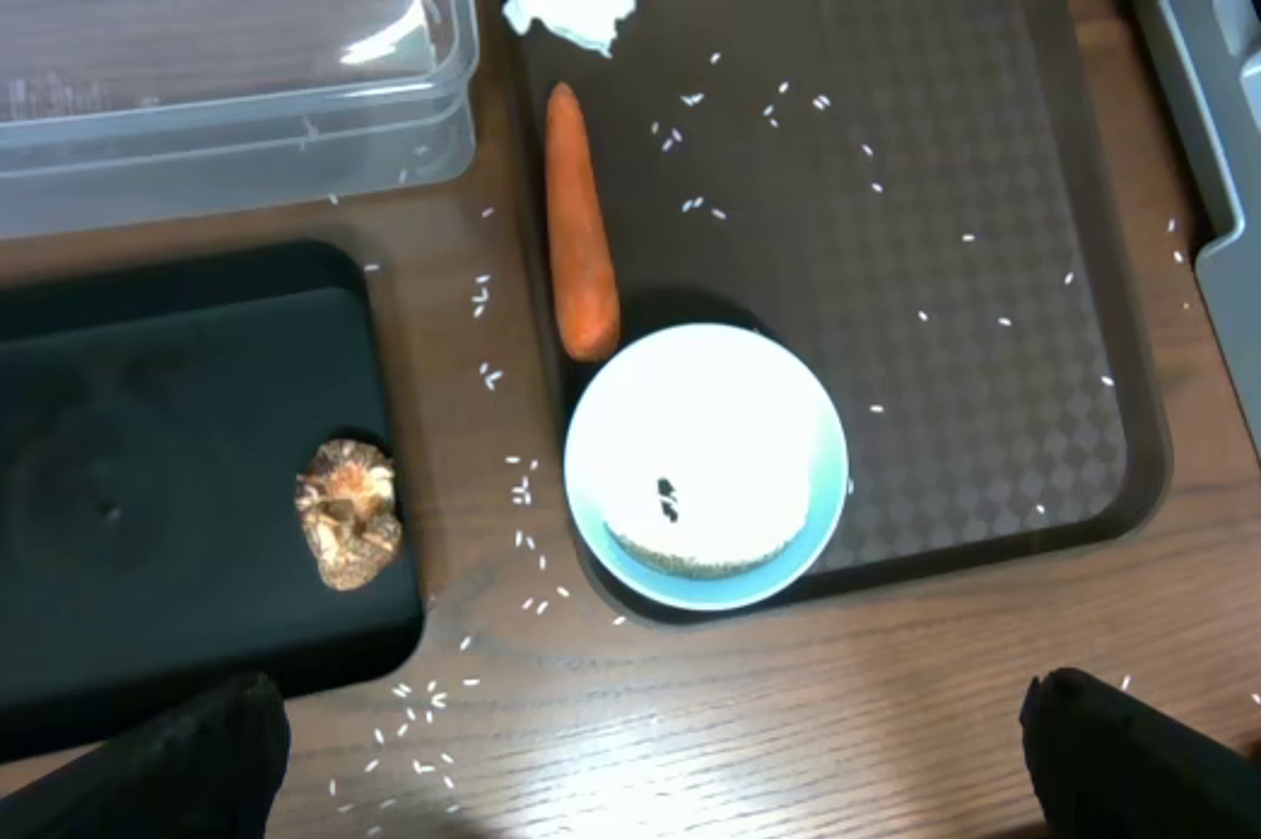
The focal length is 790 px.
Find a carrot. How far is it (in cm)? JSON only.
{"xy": [575, 227], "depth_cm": 35.6}
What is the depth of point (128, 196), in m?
0.329
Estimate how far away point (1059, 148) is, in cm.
41.3
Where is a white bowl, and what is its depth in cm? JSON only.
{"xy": [705, 399], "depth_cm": 35.6}
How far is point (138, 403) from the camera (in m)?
0.350
